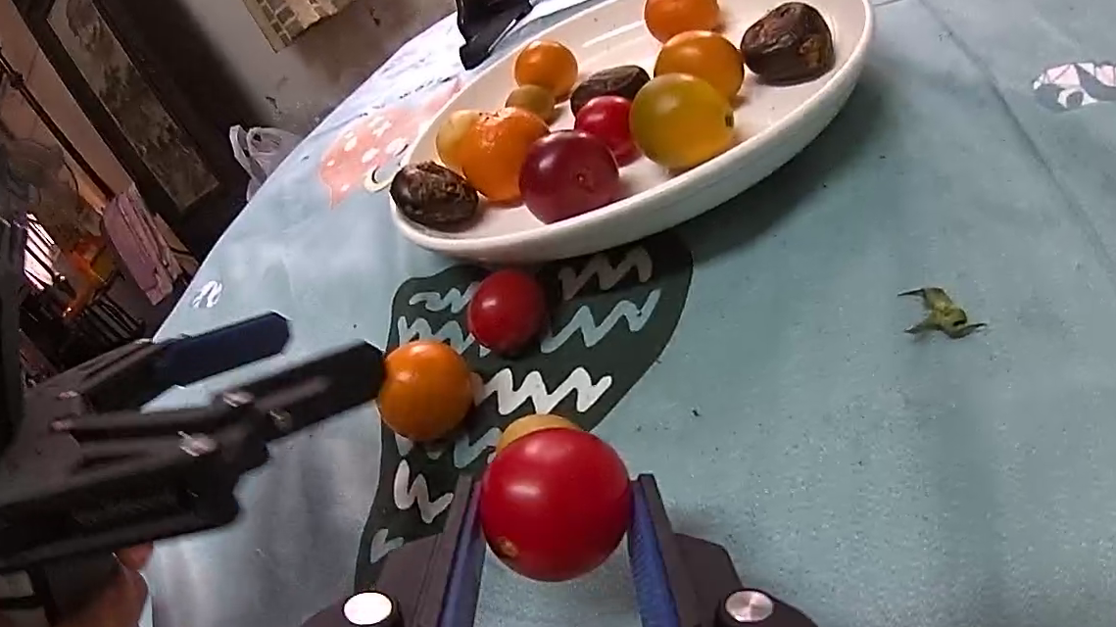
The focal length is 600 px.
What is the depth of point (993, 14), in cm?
19.7
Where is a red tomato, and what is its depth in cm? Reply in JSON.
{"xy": [555, 496], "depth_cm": 10.5}
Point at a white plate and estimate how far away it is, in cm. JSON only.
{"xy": [674, 195], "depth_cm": 18.3}
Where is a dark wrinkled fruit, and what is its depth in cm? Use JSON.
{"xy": [789, 44], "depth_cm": 22.6}
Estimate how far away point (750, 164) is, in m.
0.184
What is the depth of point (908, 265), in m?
0.158
